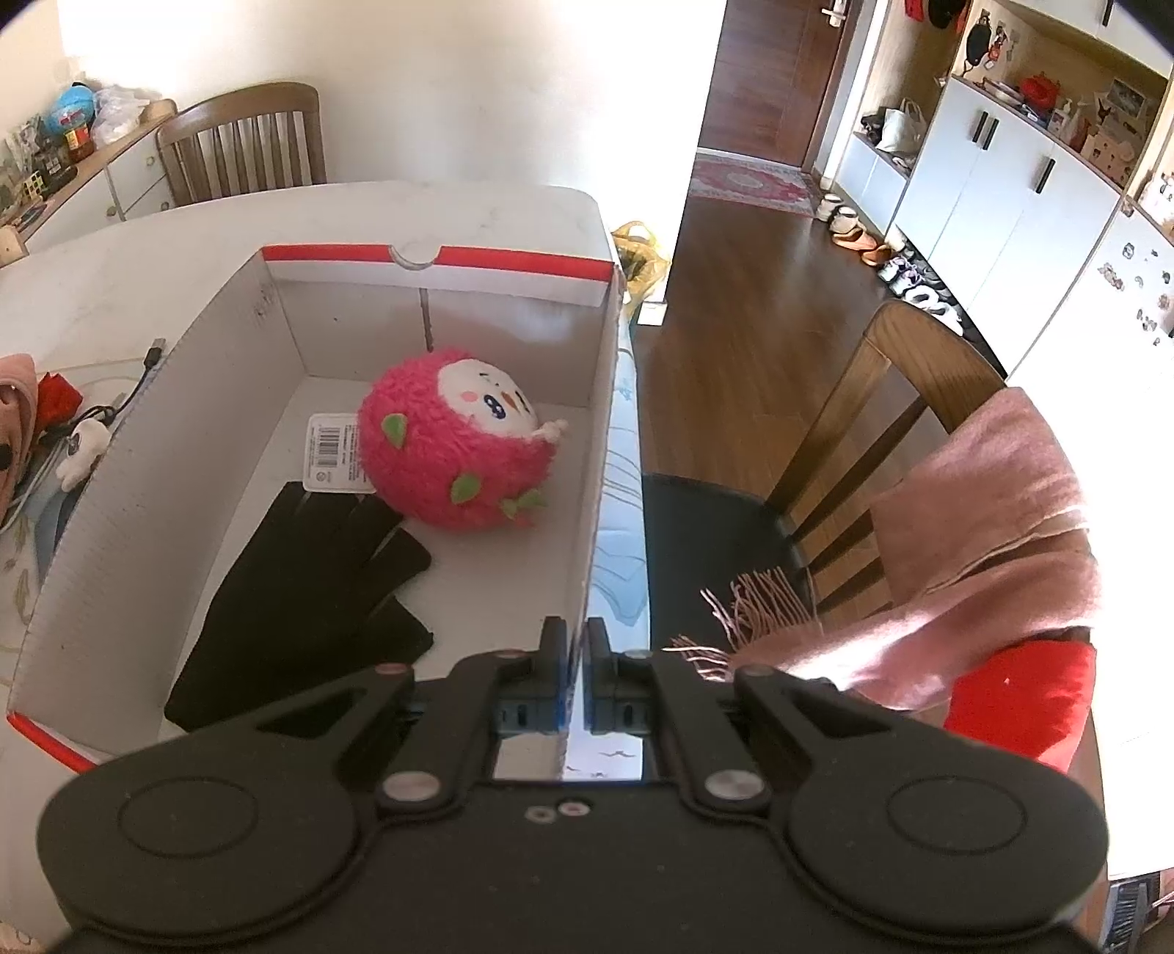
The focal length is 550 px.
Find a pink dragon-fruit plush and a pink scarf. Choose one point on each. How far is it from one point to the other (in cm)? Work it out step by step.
Pink dragon-fruit plush: at (459, 441), depth ≈ 22.7 cm
Pink scarf: at (984, 536), depth ≈ 34.9 cm
Offset in the image plane ≈ 37.9 cm
Depth offset = 34.9 − 22.7 = 12.2 cm
Distance = √(offset in the image plane² + depth offset²) = √(37.9² + 12.2²) = 39.8 cm
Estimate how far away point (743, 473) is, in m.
1.31
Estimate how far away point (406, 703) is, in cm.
8.0
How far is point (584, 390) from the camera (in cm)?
32.8
